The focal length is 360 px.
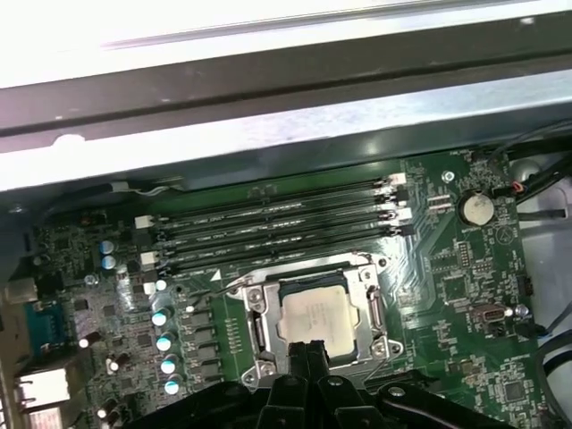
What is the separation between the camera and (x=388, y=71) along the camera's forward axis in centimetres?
7.1

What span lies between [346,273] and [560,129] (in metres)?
0.17

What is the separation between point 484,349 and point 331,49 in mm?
236

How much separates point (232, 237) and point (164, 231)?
4.1 cm

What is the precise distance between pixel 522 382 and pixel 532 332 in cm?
3.7

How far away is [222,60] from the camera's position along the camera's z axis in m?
0.07

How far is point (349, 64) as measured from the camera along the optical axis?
70 mm

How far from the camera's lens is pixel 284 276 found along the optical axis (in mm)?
219

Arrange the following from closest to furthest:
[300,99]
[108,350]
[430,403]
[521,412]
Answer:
[300,99], [430,403], [108,350], [521,412]

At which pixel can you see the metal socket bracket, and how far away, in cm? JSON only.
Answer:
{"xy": [253, 295], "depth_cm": 21.5}

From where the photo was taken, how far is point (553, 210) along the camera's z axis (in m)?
0.25

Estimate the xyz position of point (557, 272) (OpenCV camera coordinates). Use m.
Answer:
(0.195, 0.038, 0.250)

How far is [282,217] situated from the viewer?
0.720 feet

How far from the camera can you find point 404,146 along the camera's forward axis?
0.19 m

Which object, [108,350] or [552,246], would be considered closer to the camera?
[108,350]

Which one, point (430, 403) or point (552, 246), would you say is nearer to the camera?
point (430, 403)

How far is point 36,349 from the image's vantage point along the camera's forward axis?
0.20 metres

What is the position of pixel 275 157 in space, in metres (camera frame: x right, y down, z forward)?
(-0.004, -0.029, 0.166)
